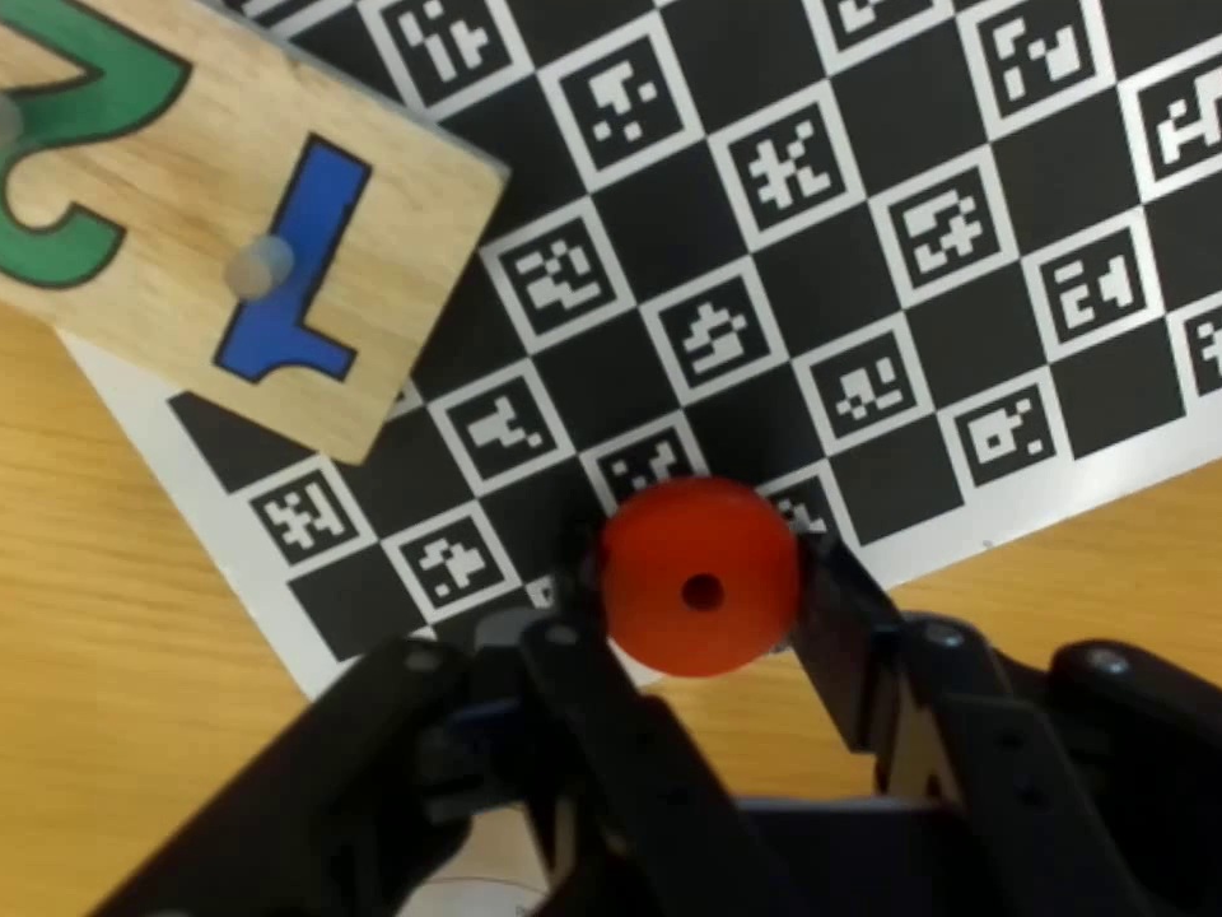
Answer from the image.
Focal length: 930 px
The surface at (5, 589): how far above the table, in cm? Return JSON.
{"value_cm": 0.0}
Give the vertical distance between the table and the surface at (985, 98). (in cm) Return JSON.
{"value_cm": 1.6}
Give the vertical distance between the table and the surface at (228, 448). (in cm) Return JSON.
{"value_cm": 1.5}
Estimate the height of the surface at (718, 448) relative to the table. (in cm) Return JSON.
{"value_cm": 1.9}
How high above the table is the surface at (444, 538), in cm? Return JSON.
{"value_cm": 1.8}
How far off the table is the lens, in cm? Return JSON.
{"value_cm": 16.6}
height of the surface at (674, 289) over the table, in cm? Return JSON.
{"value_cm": 1.6}
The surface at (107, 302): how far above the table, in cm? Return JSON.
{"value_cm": 2.6}
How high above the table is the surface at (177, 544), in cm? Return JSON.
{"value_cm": 0.0}
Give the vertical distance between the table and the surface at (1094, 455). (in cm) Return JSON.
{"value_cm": 2.1}
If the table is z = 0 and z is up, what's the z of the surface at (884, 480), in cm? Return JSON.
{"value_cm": 2.0}
